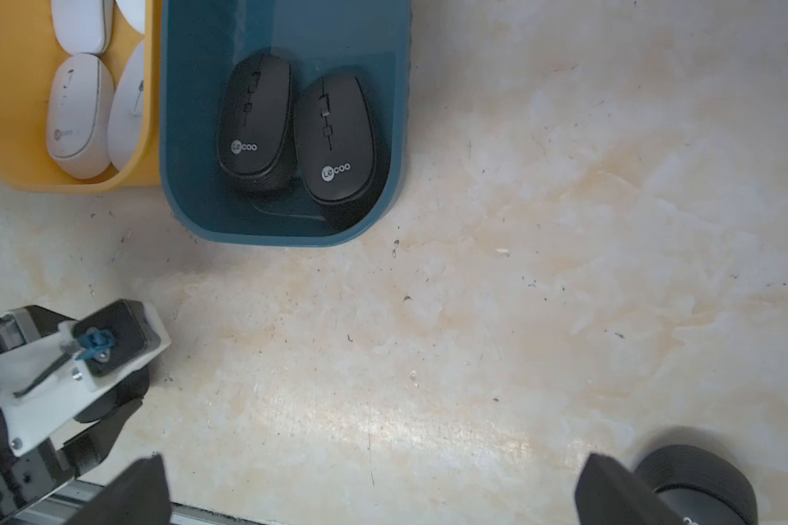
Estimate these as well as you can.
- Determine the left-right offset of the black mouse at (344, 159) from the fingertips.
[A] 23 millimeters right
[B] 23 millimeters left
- B
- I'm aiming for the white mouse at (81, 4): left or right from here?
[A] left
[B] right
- A
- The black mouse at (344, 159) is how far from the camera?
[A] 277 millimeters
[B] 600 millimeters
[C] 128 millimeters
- A
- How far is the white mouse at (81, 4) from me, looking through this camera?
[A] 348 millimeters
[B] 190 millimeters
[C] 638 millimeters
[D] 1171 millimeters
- A
